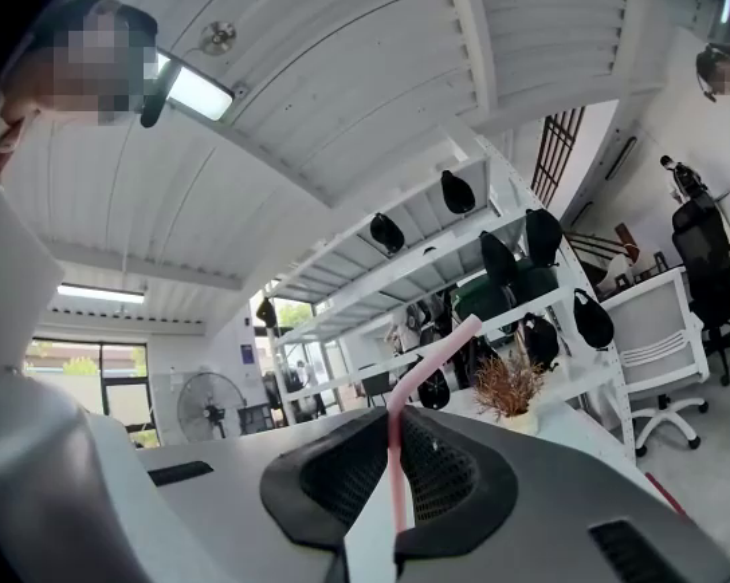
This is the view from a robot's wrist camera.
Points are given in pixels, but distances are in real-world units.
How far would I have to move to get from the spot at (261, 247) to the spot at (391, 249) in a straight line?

roughly 2.16 m

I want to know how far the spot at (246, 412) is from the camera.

roughly 3.45 m

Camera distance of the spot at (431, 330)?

roughly 1.69 m

